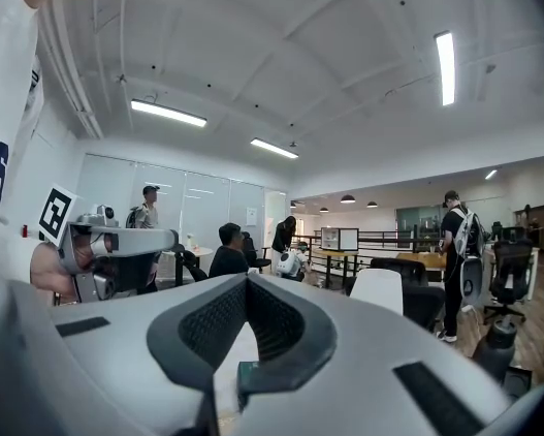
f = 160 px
point (x=351, y=104) depth - 2.69 m
point (x=255, y=207) vs point (x=381, y=173) nearer camera - Point (x=381, y=173)
far object point (x=153, y=176) vs point (x=375, y=183) - Point (x=375, y=183)
range point (x=153, y=176) to point (x=351, y=104) - 4.46 m
